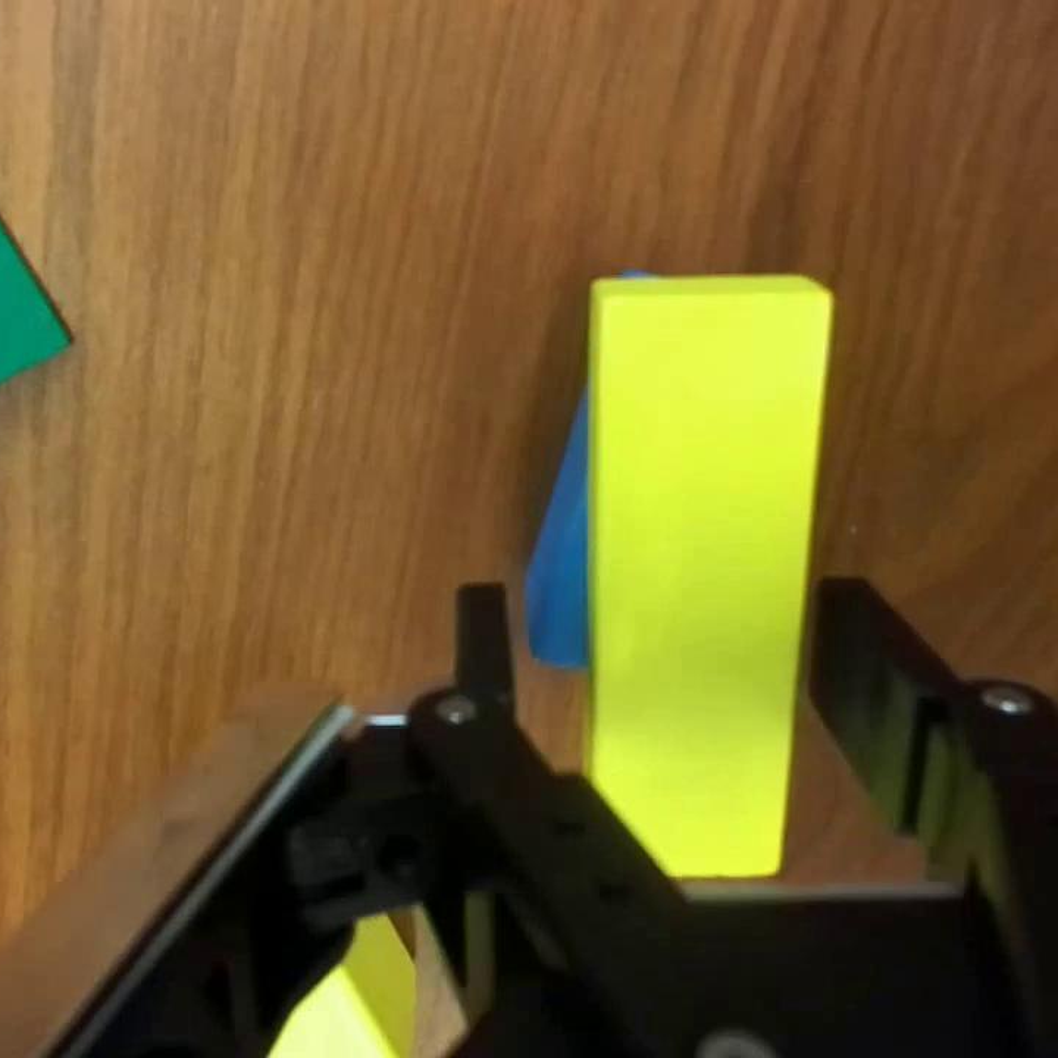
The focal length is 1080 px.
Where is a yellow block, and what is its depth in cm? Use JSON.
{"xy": [706, 343], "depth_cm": 14.5}
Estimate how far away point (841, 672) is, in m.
0.15
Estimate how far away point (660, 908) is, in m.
0.08
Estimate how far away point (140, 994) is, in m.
0.08
